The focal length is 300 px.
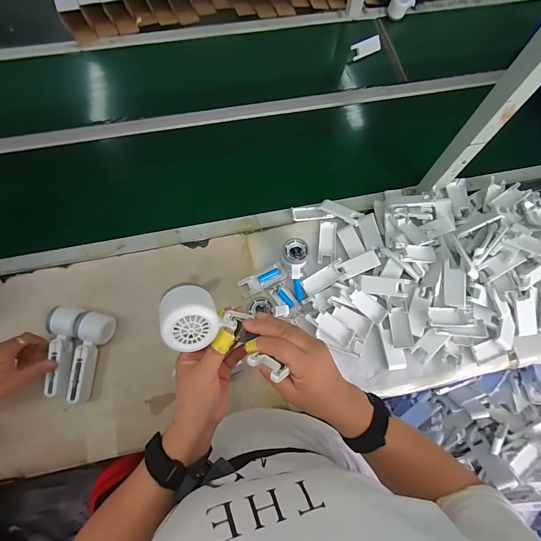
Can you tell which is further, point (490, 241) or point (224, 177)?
point (224, 177)

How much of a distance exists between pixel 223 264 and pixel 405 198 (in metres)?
0.45

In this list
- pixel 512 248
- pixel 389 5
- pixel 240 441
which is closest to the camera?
pixel 240 441

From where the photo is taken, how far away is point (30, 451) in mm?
559

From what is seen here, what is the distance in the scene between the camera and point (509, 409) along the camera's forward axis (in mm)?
645

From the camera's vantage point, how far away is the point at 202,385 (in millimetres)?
322

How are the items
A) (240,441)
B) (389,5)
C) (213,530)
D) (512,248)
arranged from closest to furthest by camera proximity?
(213,530), (240,441), (512,248), (389,5)

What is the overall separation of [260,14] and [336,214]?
701 millimetres

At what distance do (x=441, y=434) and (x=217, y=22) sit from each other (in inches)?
48.88

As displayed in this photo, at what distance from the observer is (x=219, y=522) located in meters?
0.23

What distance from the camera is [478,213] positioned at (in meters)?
0.67

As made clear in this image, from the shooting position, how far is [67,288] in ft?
2.13

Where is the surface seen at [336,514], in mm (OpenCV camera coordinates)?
(50, 186, 231)

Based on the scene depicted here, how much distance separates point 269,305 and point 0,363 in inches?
18.50

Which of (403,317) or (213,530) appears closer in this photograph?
(213,530)

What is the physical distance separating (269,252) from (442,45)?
0.79 meters

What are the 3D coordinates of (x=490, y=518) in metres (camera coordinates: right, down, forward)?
(0.195, 0.219, 0.268)

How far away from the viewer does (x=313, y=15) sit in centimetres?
92.3

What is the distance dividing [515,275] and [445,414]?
1.084 ft

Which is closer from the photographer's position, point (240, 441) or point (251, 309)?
point (240, 441)

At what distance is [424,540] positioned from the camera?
218 mm

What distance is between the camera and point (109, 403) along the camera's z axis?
0.59 meters

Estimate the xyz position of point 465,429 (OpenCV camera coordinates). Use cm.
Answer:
(40.9, 33.3, 63.5)
